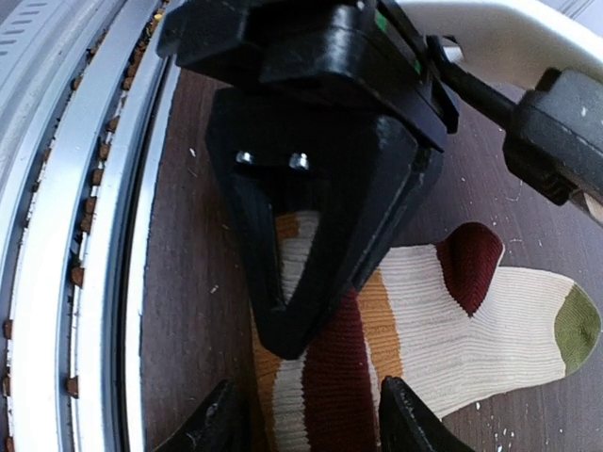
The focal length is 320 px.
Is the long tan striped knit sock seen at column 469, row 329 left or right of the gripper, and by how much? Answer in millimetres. Right by 81 mm
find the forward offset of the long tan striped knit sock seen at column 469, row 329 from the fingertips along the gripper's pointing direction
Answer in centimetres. Approximately 4.6 cm
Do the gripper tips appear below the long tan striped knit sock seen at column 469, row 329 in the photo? Yes
